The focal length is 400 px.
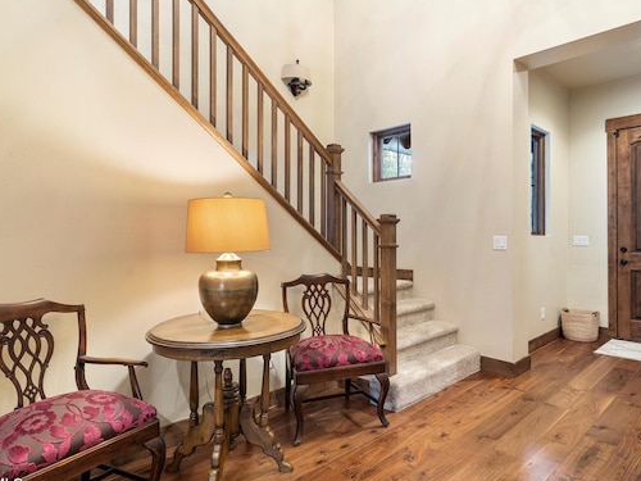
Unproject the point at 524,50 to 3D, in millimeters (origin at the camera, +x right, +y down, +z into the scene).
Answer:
(1664, -1543, 3130)

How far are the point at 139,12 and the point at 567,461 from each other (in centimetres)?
438

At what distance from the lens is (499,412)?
8.84 ft

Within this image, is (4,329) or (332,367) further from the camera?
(332,367)

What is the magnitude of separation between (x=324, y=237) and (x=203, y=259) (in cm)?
108

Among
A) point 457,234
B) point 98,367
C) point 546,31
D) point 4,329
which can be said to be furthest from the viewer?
point 457,234

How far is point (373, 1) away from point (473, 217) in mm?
2672

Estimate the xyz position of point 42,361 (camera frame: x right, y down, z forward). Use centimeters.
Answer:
(-134, 58, 202)

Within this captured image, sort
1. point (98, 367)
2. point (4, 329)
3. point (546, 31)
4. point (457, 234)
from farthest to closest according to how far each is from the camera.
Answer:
point (457, 234), point (546, 31), point (98, 367), point (4, 329)

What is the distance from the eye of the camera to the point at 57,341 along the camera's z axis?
6.71ft

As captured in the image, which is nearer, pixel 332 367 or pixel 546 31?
pixel 332 367

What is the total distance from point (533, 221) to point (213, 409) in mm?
3903

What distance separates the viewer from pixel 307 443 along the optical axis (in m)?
2.37

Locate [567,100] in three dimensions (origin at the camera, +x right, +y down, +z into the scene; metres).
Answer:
(3.04, -1.72, 4.73)

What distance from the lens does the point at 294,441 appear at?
2.37 m

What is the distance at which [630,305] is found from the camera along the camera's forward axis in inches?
170

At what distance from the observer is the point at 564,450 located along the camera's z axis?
85.7 inches

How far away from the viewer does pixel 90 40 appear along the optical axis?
2.15 metres

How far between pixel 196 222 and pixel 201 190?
581 mm

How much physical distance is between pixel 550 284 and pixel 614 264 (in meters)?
0.76

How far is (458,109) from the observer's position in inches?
142

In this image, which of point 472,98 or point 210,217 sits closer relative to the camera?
point 210,217

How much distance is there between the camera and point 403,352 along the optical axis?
3.17 m
